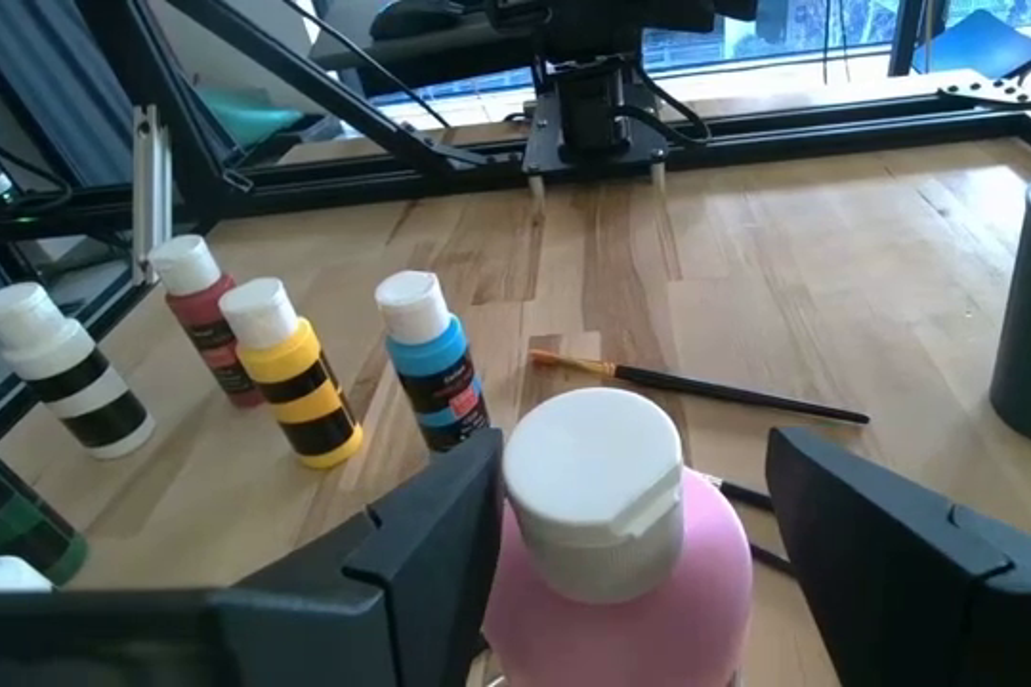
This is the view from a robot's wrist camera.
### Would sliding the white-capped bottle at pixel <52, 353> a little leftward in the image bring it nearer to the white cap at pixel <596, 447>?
no

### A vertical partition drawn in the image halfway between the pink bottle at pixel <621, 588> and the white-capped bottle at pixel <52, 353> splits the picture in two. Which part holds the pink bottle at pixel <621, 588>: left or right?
right

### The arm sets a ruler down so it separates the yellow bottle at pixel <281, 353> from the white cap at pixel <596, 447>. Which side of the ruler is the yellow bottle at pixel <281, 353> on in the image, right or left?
left

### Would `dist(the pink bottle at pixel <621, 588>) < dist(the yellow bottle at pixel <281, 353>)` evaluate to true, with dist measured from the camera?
yes

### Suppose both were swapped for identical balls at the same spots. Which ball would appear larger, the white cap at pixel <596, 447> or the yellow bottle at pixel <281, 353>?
the white cap

